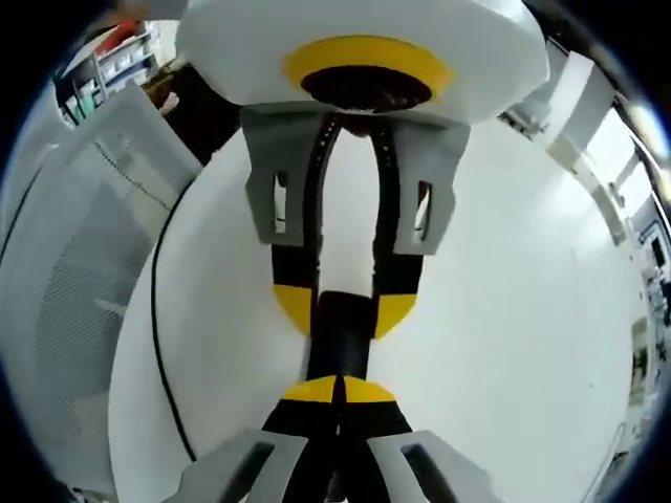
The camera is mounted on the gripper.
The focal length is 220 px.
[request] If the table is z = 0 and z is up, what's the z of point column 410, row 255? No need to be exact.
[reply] Approx. 0.07 m
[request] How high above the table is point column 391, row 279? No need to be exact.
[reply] Approx. 0.06 m
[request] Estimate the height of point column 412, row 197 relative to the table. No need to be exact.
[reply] Approx. 0.09 m
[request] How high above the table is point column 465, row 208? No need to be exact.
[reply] Approx. 0.00 m
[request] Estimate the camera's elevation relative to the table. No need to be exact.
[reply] Approx. 0.15 m
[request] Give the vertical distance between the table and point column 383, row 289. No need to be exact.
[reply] Approx. 0.05 m
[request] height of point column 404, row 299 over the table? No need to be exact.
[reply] Approx. 0.05 m
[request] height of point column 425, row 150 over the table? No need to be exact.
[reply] Approx. 0.11 m
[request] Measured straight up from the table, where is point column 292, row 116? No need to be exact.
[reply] Approx. 0.12 m
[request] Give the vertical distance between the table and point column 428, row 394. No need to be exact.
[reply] Approx. 0.00 m
